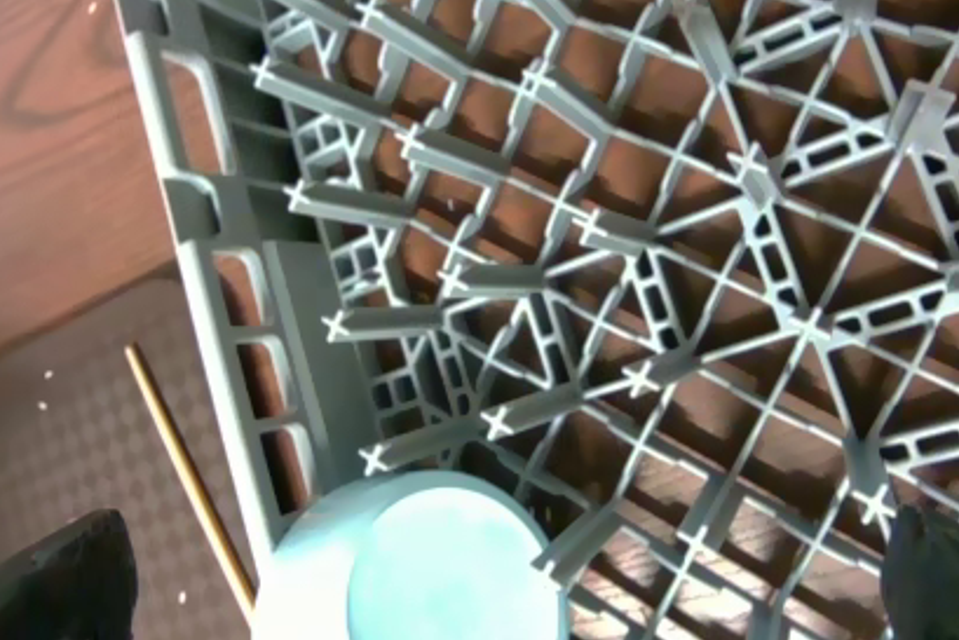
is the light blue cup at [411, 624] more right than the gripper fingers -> No.
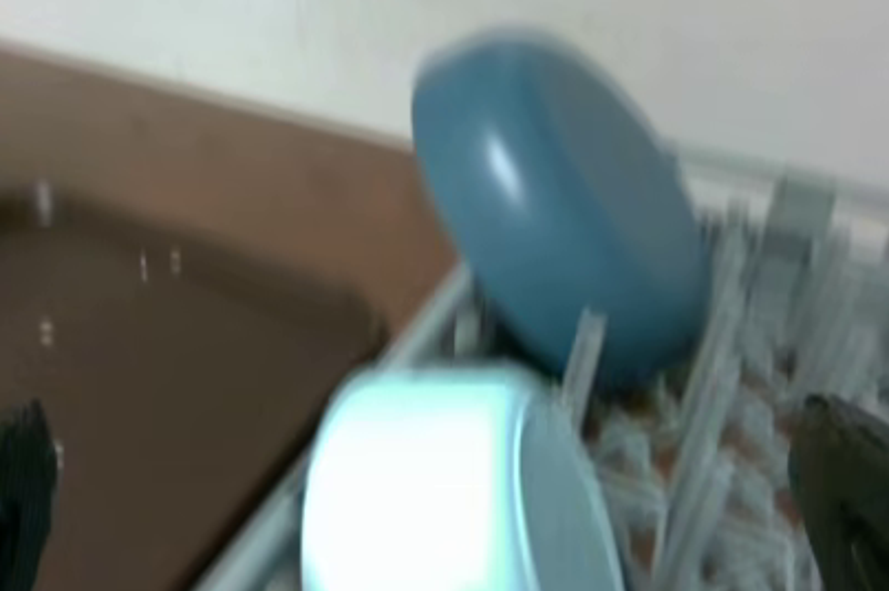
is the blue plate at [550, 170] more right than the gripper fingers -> Yes.
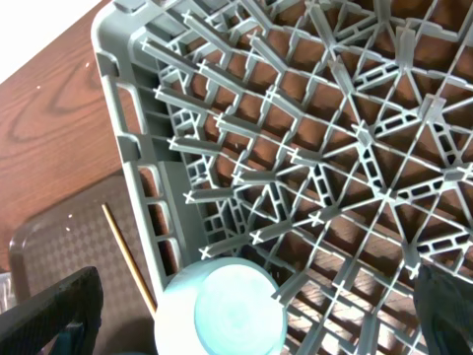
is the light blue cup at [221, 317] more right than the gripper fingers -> No.
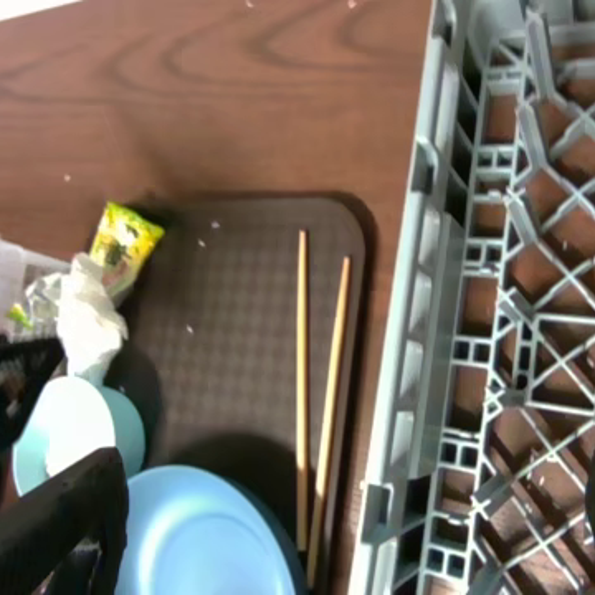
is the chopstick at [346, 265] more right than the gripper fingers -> No.
